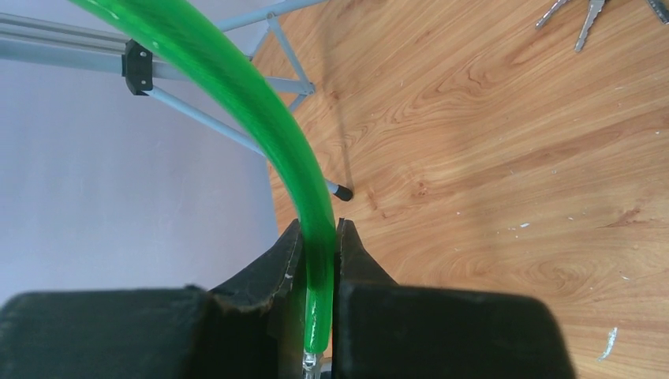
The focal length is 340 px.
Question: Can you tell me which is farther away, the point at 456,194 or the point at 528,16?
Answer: The point at 456,194

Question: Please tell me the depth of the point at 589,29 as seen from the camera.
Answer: 25.8 cm

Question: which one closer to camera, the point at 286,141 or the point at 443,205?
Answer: The point at 286,141

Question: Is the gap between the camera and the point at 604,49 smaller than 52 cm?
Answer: Yep

